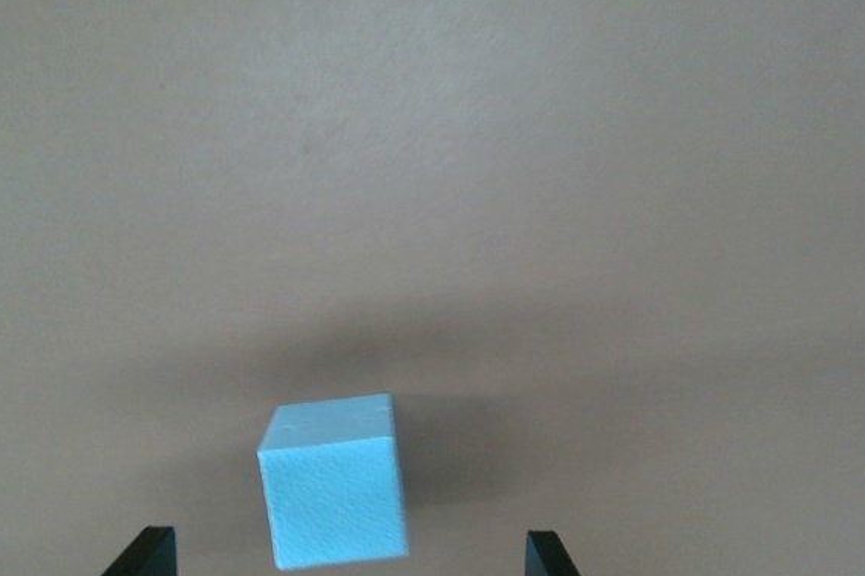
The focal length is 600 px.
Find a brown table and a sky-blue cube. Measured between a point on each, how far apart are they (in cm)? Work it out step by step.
Brown table: at (386, 144), depth ≈ 27.2 cm
Sky-blue cube: at (336, 480), depth ≈ 21.0 cm
Offset in the image plane ≈ 13.8 cm
Depth offset = 27.2 − 21.0 = 6.2 cm
Distance = √(offset in the image plane² + depth offset²) = √(13.8² + 6.2²) = 15.1 cm
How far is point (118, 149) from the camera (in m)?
0.268
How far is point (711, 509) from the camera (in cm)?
31.5
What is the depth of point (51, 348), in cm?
28.6
